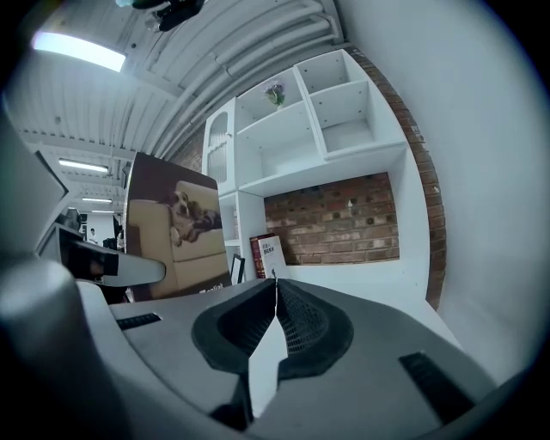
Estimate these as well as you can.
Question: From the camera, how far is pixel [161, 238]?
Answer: The estimated depth of pixel [161, 238] from the camera is 13.4 centimetres.

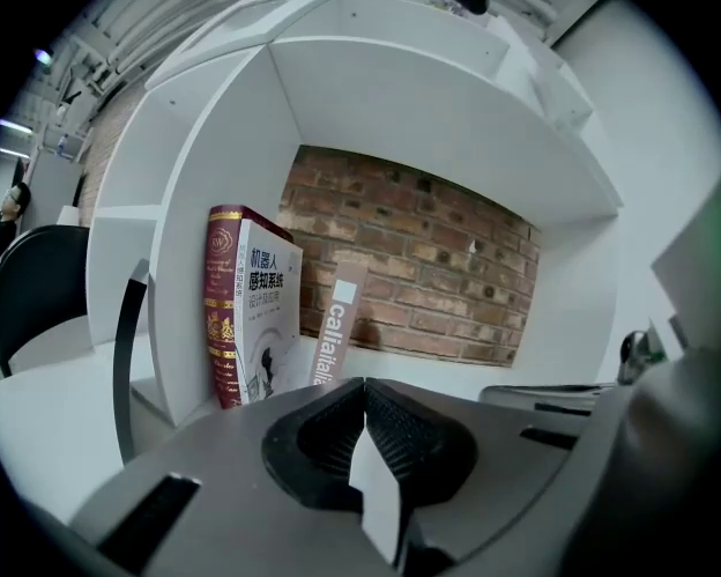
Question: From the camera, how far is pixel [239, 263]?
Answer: The estimated depth of pixel [239, 263] from the camera is 15.2 centimetres.

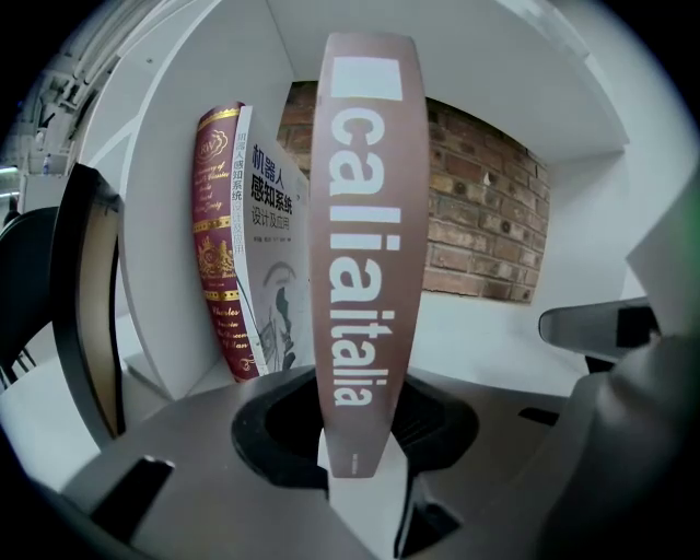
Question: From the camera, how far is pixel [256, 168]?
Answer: The estimated depth of pixel [256, 168] from the camera is 10.6 centimetres.

